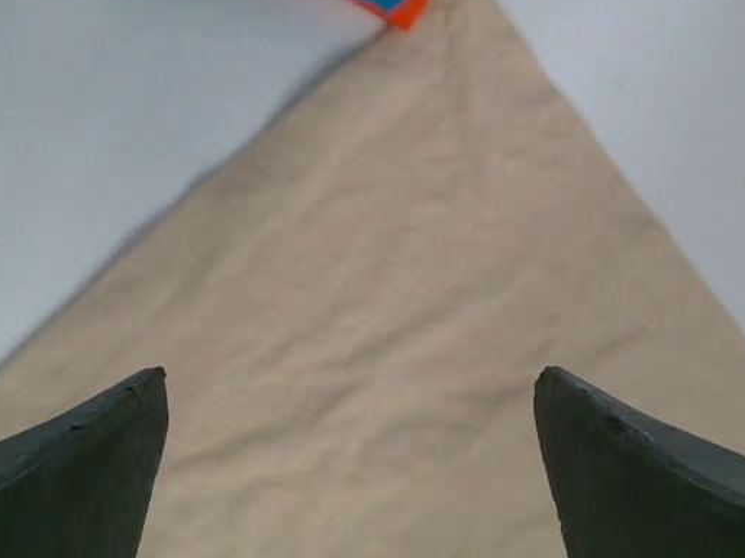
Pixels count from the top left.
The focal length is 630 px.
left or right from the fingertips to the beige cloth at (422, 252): right
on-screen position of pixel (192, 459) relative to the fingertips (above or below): below
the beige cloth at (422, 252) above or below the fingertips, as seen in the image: above
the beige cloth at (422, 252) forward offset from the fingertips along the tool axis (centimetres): 14.7
